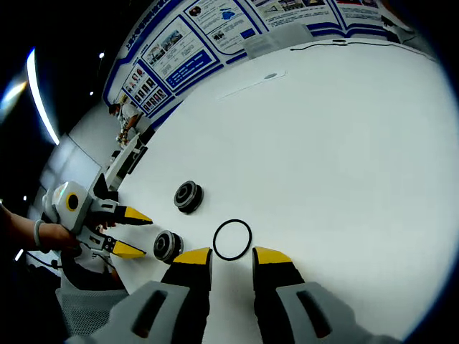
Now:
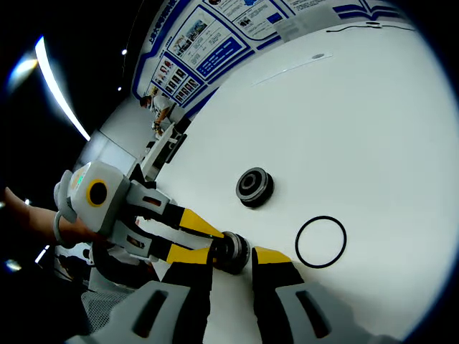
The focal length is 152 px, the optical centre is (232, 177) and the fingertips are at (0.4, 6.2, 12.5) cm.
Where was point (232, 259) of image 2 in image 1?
[166, 254]
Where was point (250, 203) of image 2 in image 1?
[184, 209]
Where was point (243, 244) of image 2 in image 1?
[177, 241]
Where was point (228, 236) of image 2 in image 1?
[166, 235]
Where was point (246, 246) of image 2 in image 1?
[179, 243]
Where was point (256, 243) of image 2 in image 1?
[189, 240]
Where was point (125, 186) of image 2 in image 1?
[89, 200]
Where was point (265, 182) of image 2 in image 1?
[194, 192]
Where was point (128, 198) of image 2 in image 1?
[91, 207]
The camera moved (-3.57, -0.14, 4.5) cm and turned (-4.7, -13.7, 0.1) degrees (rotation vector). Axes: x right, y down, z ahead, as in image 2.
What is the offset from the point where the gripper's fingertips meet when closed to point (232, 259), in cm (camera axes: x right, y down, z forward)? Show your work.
In image 1: (166, 254)
Lens distortion: too large to triangulate
Depth ≈ 12.3 cm
Right of the camera ≈ 0.0 cm
Down from the camera ≈ 7.3 cm
Offset = (right, down, depth) − fingertips = (0.0, 7.3, 12.3) − (0.4, 6.2, 12.5) = (-0.4, 1.1, -0.2) cm
Would closing now pinch that exact spot? maybe
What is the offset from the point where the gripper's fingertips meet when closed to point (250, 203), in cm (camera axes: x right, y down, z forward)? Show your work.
In image 1: (184, 209)
Lens distortion: too large to triangulate
Depth ≈ 15.7 cm
Right of the camera = (x − centre x) × depth ÷ focal length = (250 − 232) × 15.7 ÷ 152 = 1.9 cm
Down from the camera = (y − centre y) × depth ÷ focal length = (203 − 177) × 15.7 ÷ 152 = 2.7 cm
Offset = (right, down, depth) − fingertips = (1.9, 2.7, 15.7) − (0.4, 6.2, 12.5) = (1.5, -3.5, 3.2) cm
Would closing now pinch that exact spot? no
